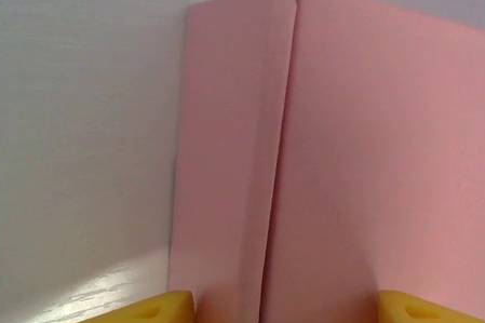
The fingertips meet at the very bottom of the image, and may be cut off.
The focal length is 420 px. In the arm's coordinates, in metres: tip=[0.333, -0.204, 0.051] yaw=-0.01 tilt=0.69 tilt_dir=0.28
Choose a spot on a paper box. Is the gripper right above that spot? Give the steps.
Paper box: pixel (426, 176)
Where the gripper would land: (290, 311)
Offset right in the picture ~ 0.034 m
Offset up in the picture ~ 0.026 m
Picture right, in the arm's axes = (cos(yaw), sin(yaw)) = (cos(-0.01), sin(-0.01)) = (1.000, -0.010)
Picture up, in the arm's axes = (-sin(yaw), cos(yaw)) = (0.010, 1.000)
Move = offset right * picture right + offset up * picture up = 0.034 * (1.000, -0.010) + 0.026 * (0.010, 1.000) = (0.034, 0.026) m
Target = tip + move = (0.333, -0.204) + (0.034, 0.026) = (0.367, -0.178) m
Length of the move = sqrt(0.034**2 + 0.026**2) = 0.043 m
Lined up (within 0.02 m)? 0.043 >= 0.02, so no
